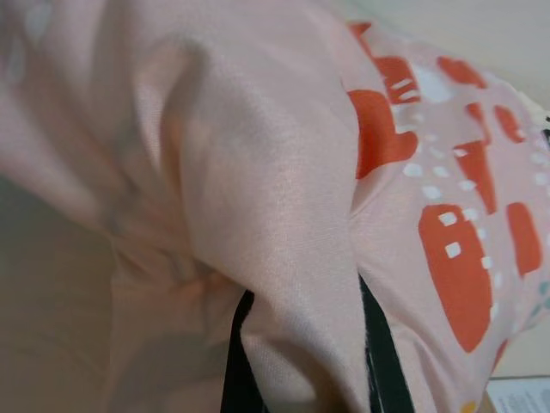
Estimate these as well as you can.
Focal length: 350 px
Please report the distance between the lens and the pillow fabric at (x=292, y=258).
6.3 cm

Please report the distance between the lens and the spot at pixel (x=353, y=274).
6.7 cm

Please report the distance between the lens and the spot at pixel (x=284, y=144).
6.7 cm

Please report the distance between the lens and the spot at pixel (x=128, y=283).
12.9 cm

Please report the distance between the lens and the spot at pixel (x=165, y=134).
8.4 cm

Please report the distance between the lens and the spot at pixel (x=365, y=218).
11.2 cm

